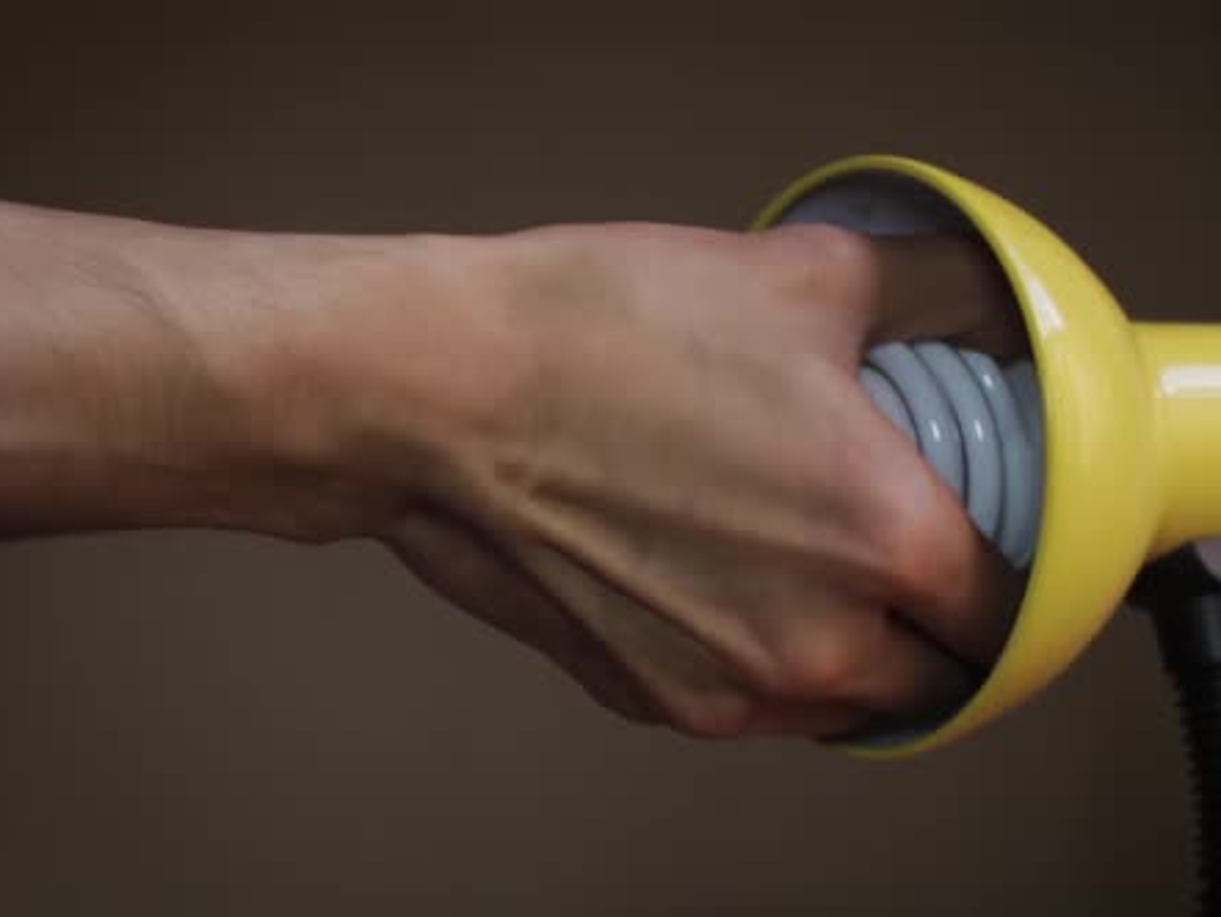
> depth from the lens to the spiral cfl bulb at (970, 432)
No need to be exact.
18 inches.
